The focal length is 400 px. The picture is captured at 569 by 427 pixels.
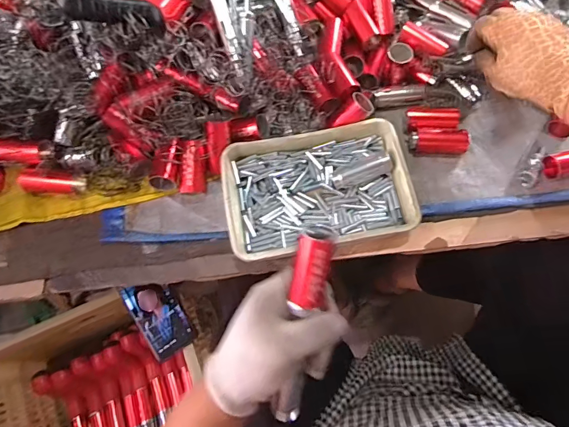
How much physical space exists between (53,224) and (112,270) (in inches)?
3.94

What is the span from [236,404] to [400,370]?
1.023 feet

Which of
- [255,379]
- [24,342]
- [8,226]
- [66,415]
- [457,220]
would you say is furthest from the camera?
[66,415]

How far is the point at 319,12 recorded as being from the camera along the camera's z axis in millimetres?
510

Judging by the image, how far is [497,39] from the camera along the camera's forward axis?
15.05 inches

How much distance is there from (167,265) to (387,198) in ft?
0.85

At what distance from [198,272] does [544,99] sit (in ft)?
1.33

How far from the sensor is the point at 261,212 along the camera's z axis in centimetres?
45.3

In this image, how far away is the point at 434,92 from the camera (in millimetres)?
495

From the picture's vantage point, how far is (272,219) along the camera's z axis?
17.79 inches

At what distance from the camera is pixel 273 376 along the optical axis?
305mm

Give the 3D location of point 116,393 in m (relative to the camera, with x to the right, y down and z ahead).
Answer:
(-0.353, 0.380, 0.898)

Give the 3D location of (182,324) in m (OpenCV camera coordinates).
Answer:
(-0.169, 0.186, 0.697)

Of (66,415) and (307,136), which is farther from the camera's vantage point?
(66,415)

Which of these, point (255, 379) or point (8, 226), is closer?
point (255, 379)

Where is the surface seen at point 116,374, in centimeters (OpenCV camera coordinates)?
(-34.4, 33.0, 87.1)

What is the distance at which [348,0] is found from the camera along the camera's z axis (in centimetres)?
49.5

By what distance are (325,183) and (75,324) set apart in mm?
718

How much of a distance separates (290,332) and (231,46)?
1.099 ft

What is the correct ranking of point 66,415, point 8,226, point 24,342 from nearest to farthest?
point 8,226 < point 24,342 < point 66,415

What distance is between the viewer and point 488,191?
0.45 meters

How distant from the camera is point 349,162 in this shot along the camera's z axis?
0.47 metres
